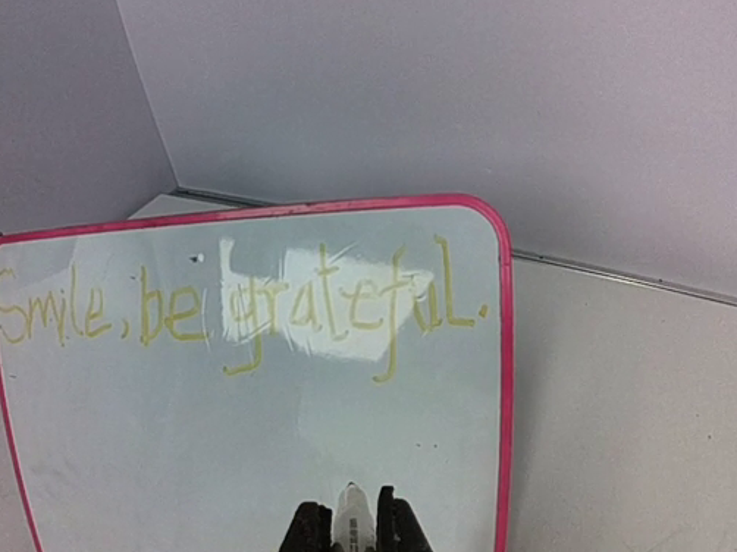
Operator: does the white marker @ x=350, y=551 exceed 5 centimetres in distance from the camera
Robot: Yes
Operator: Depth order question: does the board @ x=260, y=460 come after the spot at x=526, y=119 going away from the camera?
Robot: No
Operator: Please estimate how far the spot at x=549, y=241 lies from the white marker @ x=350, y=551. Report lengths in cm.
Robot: ~57.3 centimetres
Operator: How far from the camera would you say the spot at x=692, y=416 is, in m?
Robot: ~0.378 metres
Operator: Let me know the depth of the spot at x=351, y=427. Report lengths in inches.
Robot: ~9.9 inches
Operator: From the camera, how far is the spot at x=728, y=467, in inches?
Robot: ~13.0 inches
